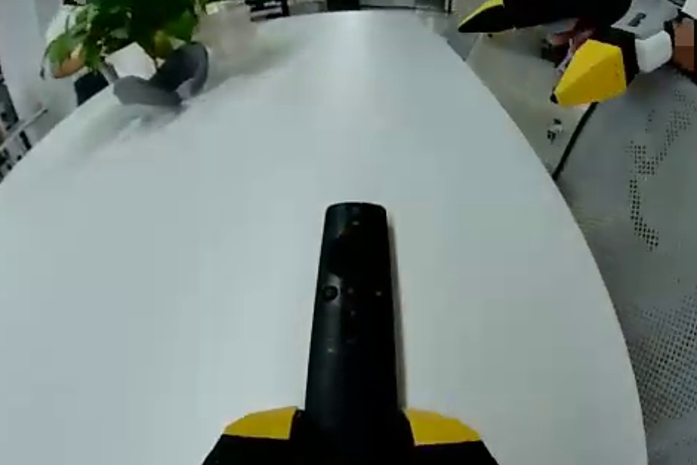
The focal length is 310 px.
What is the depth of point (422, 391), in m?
0.131
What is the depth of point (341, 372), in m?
0.113
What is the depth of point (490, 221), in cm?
19.7
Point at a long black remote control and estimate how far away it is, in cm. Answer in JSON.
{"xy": [349, 421], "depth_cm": 10.0}
